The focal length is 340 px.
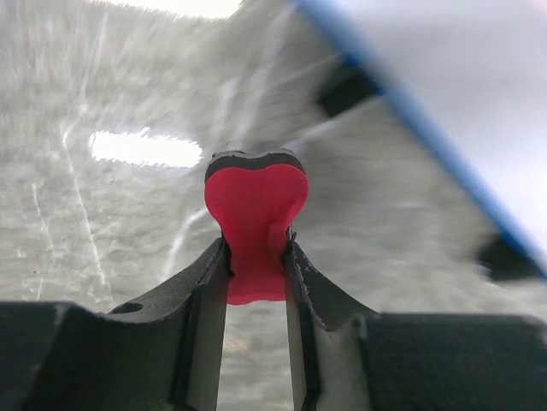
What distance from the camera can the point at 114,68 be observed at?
15.0 cm

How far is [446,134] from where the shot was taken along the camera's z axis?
0.18 m

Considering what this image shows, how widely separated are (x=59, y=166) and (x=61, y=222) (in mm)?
32

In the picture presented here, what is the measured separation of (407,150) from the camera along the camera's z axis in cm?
17.9

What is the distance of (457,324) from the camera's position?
0.110ft

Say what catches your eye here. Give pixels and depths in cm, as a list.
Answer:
- small red eraser block [254, 215]: 12.2 cm

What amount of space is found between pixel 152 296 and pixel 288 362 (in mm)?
189

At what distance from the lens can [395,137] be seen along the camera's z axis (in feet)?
0.57

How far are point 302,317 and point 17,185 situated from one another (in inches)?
6.83

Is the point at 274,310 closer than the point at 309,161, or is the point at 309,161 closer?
the point at 309,161

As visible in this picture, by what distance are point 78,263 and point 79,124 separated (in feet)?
0.27

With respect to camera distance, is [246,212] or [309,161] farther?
[309,161]

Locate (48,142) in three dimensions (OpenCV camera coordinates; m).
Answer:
(-0.110, -0.032, 0.162)

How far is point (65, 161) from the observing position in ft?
0.55

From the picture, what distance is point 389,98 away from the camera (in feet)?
0.54

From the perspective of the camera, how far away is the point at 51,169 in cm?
16.8

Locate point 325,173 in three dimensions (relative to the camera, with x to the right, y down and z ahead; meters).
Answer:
(0.029, -0.018, 0.181)

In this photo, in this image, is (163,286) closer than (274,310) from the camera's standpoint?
Yes
